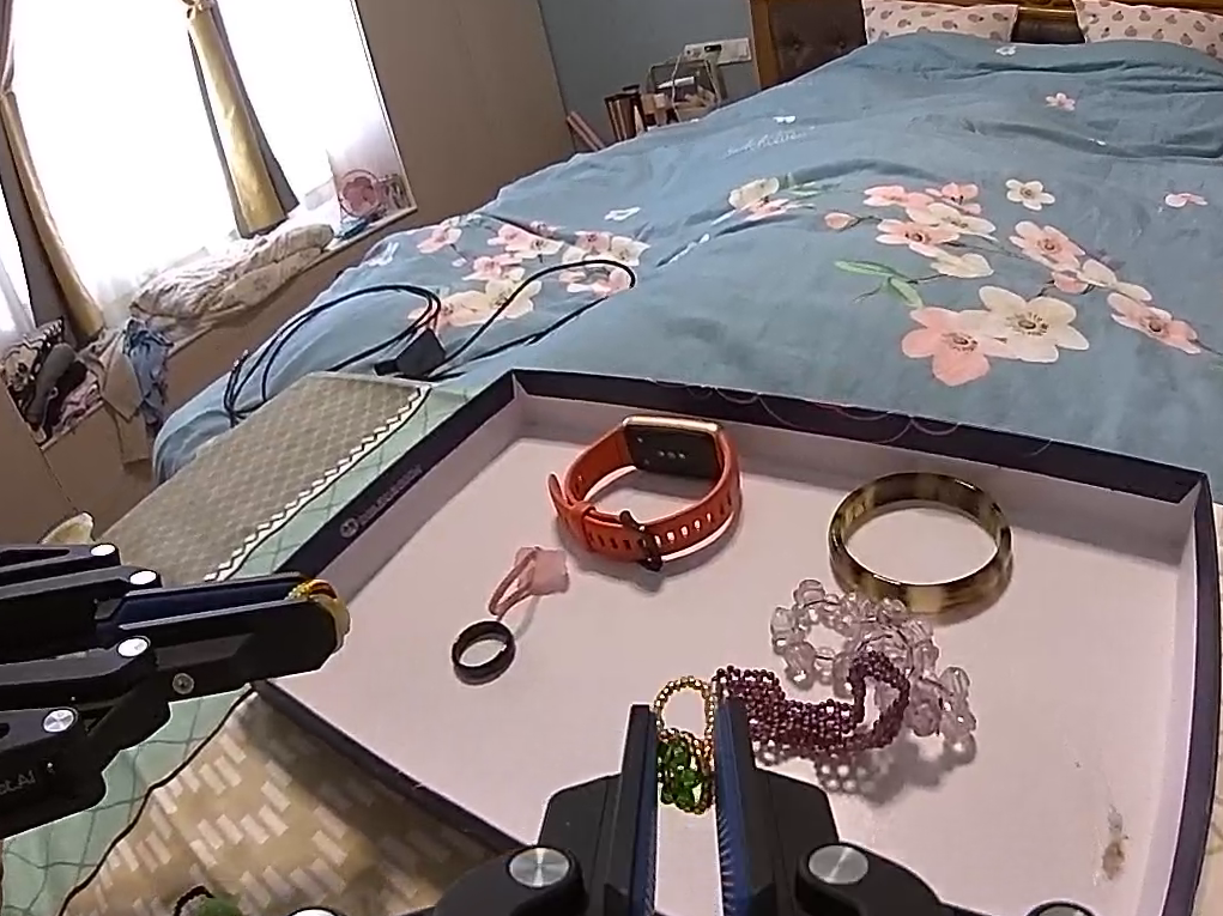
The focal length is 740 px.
Of the two sideways gaps around the tray at pixel (1091,666), is the gap to the left border the smaller one?
(A) yes
(B) no
-> (B) no
If this photo were printed on thin paper and viewed from the back against a light, which side would the blue floral cover at pixel (1091,244) be on, left or right?
(A) left
(B) right
-> (A) left
